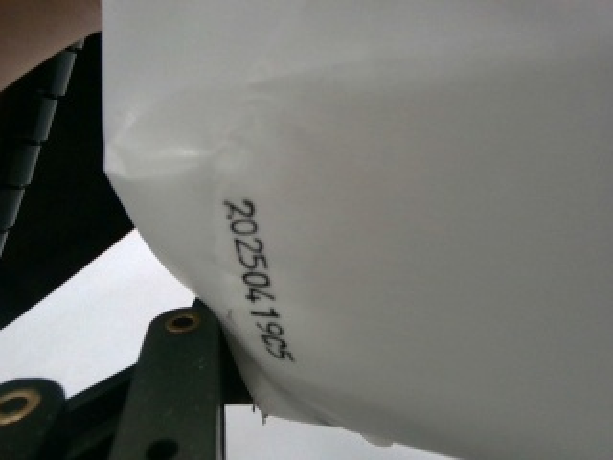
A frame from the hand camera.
what is distance of pixel (79,349) to the camera
Options: 65.2 centimetres | 30.6 centimetres | 138.9 centimetres | 295.9 centimetres
30.6 centimetres
distance camera pixel (152,275)
Options: 164.5 centimetres | 35.8 centimetres | 352.7 centimetres | 76.7 centimetres
35.8 centimetres
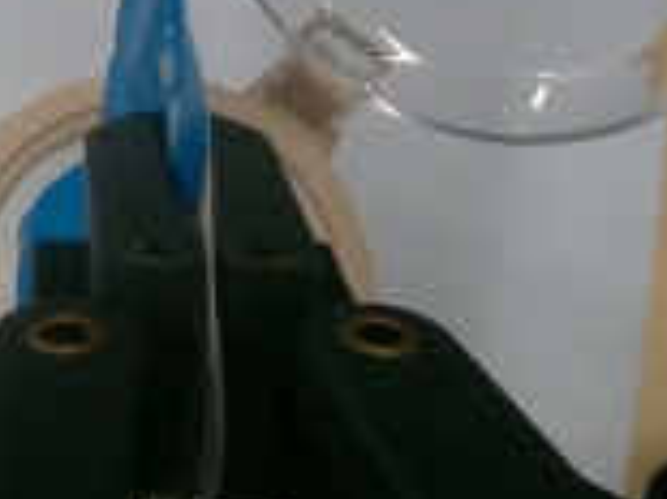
what is distance of pixel (415,376) to the camera
Options: 5.4 centimetres | 3.8 centimetres | 11.1 centimetres | 7.8 centimetres
7.8 centimetres
distance camera pixel (660,277)
Options: 32.0 centimetres | 69.1 centimetres
32.0 centimetres
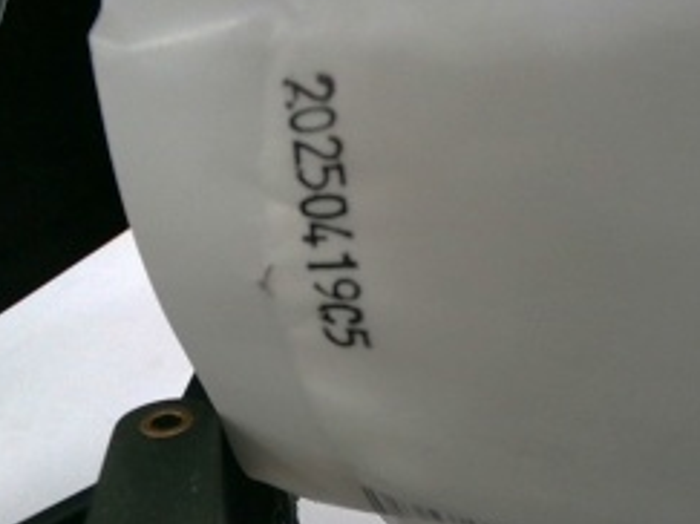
what is distance of pixel (84,436) to the camera
Options: 53.8 centimetres | 14.8 centimetres | 28.2 centimetres
28.2 centimetres
distance camera pixel (272,387)
Options: 10.1 centimetres | 7.1 centimetres | 3.5 centimetres | 4.9 centimetres
7.1 centimetres
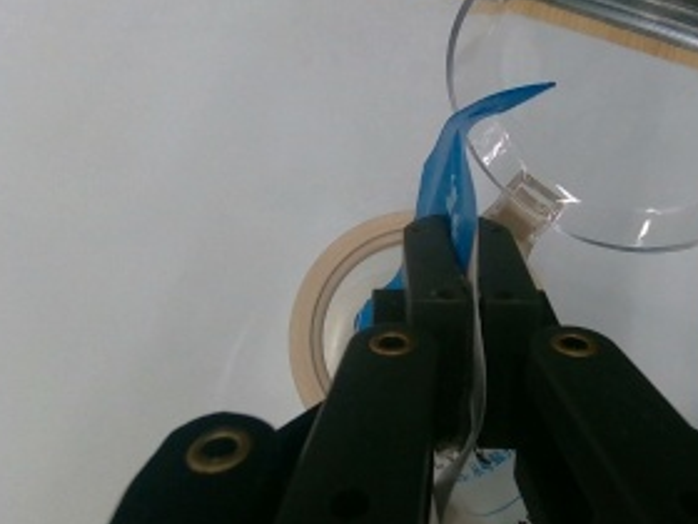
what is distance of pixel (33,402) to the camera
Options: 78.7 centimetres | 44.0 centimetres | 24.5 centimetres | 13.7 centimetres
24.5 centimetres
distance camera pixel (307,133)
Options: 10.2 centimetres | 28.1 centimetres | 16.9 centimetres | 6.1 centimetres
28.1 centimetres
